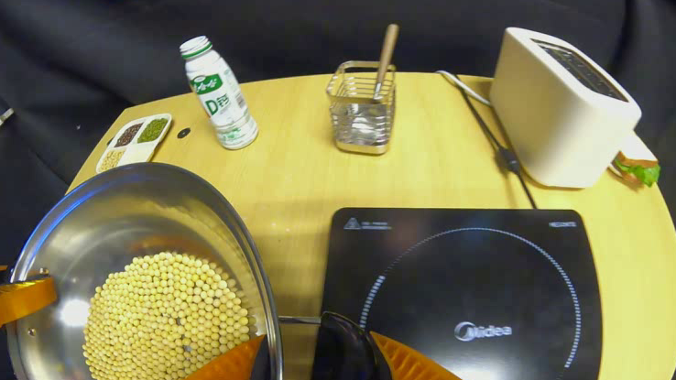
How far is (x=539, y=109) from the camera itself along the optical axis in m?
0.29

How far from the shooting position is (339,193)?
14.74 inches

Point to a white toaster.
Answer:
(561, 108)

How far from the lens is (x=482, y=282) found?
22.6 centimetres

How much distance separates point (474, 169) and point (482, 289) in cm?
20.5

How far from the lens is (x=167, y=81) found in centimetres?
62.4

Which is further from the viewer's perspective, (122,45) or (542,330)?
(122,45)

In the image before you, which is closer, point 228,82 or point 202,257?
point 202,257

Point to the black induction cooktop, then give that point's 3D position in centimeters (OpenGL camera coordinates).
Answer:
[470,304], at (11.5, -10.8, -21.5)

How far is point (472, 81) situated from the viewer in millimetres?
505

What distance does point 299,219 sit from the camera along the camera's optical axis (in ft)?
1.17

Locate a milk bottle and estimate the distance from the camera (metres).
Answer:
(217,93), 0.361 metres

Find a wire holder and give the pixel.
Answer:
(361,113)

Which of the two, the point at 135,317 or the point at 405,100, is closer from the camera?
the point at 135,317

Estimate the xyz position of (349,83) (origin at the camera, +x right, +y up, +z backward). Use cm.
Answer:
(1.8, 17.2, -39.5)

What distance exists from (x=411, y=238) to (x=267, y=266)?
0.539ft

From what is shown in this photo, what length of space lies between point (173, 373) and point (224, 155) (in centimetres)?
38.3

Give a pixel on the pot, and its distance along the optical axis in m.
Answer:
[123,222], 0.194 m

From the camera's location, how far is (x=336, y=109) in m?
0.35

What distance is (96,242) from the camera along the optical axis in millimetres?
191

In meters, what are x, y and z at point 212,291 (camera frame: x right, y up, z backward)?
(-0.087, -0.080, -0.181)

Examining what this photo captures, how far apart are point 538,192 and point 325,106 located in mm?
376
